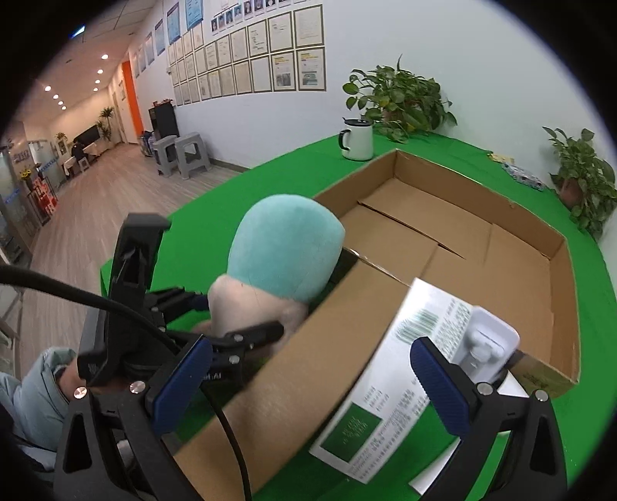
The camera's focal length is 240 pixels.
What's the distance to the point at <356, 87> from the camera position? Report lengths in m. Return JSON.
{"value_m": 0.79}
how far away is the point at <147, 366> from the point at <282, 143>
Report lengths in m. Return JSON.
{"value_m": 1.94}
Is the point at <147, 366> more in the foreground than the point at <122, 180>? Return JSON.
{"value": true}
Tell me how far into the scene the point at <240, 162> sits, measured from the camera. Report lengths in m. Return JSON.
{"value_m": 2.22}
